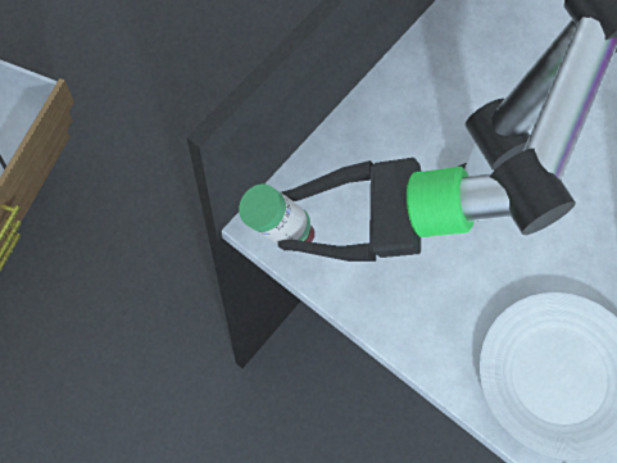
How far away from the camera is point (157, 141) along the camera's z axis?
7.533 ft

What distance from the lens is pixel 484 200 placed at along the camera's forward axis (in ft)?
3.110

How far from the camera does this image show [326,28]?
1.147 m

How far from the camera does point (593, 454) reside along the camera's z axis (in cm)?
119.0

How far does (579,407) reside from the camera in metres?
1.232

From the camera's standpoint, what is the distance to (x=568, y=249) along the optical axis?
1320 millimetres

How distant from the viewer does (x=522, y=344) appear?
49.70 inches

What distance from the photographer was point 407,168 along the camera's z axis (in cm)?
100.5

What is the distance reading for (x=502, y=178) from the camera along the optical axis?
0.937 m

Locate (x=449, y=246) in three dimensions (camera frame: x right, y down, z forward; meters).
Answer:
(0.203, 0.022, 1.317)
